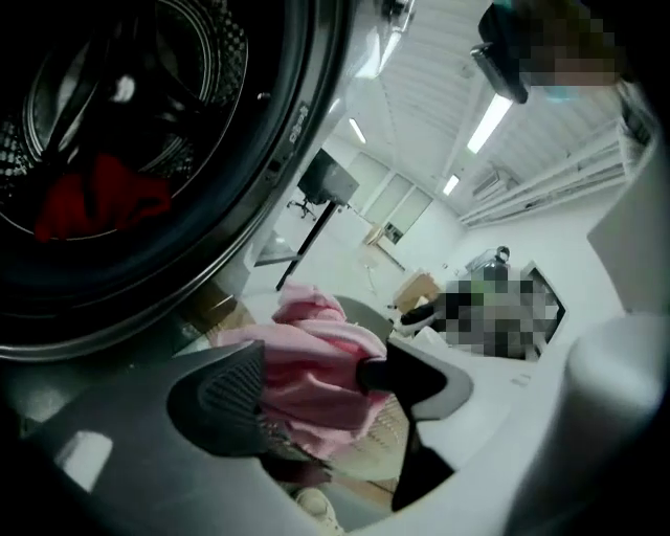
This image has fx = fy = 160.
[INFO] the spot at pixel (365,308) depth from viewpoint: 0.401 metres
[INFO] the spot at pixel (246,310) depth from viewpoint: 0.505 metres
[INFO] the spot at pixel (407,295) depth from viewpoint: 2.186 metres
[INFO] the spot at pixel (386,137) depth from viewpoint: 3.497 metres
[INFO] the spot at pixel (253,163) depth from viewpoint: 0.171 metres
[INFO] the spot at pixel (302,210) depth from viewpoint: 2.996 metres
